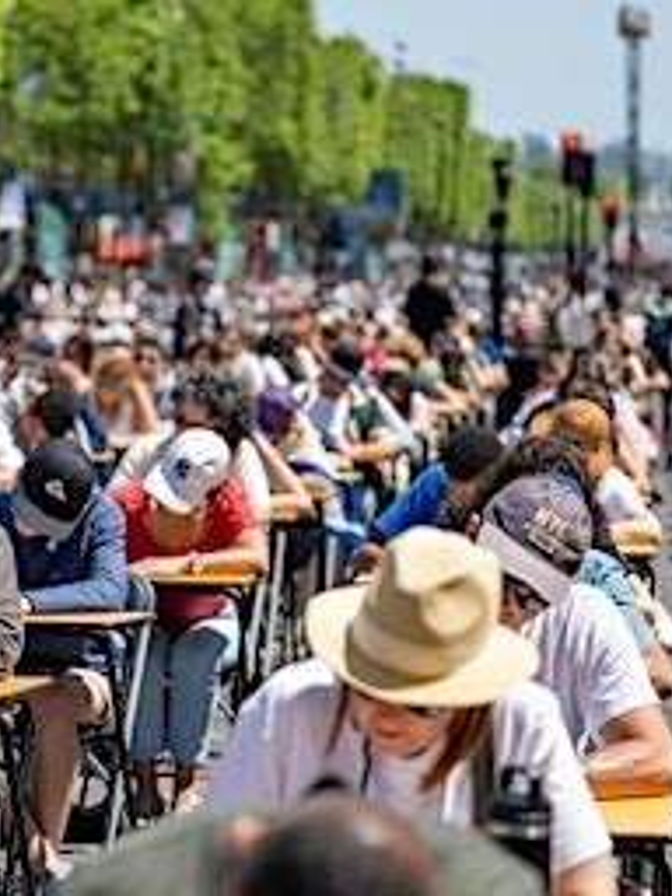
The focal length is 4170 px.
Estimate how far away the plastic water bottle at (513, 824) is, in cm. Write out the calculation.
Edge pixels: (507, 767), (546, 883)
Physical size ≈ 17.1 cm
Size in the image = sqrt((546 - 507)^2 + (883 - 767)^2) = 122 px
Distance from the camera = focal length * physical size / size in the image = 4170 * 17.1 / 122 = 584.5 cm
